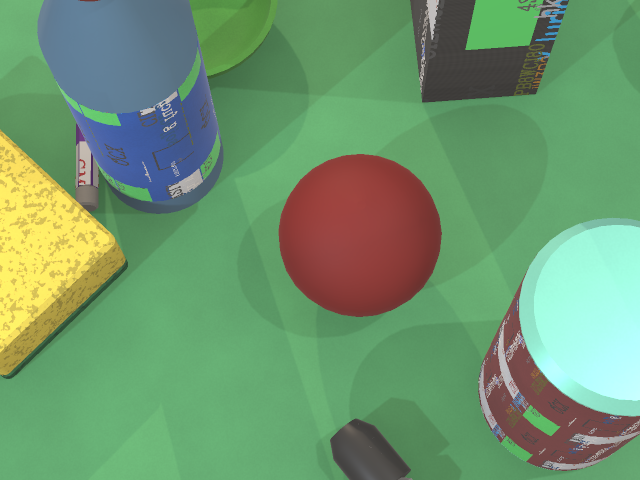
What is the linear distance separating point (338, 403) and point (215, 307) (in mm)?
68

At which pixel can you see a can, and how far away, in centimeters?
(570, 351), 35.2 centimeters

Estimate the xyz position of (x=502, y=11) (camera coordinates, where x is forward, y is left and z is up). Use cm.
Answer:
(44.7, -7.3, 9.1)

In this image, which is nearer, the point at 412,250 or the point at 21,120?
the point at 412,250

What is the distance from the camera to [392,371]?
0.47 m

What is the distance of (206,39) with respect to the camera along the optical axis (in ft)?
1.73

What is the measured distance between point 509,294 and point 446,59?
105 millimetres

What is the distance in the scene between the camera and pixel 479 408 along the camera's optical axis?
0.47m

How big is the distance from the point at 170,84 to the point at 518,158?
178 mm

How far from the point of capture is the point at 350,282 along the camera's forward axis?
43.3 centimetres

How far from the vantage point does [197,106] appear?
0.44 metres

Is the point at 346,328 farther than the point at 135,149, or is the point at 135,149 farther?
the point at 346,328

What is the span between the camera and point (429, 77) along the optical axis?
49.5cm

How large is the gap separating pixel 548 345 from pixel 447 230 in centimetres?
14.9

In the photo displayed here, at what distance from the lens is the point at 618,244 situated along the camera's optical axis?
364 mm

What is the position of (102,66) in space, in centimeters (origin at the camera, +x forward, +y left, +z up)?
(38.4, 7.4, 5.9)

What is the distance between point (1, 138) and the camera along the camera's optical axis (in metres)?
0.48
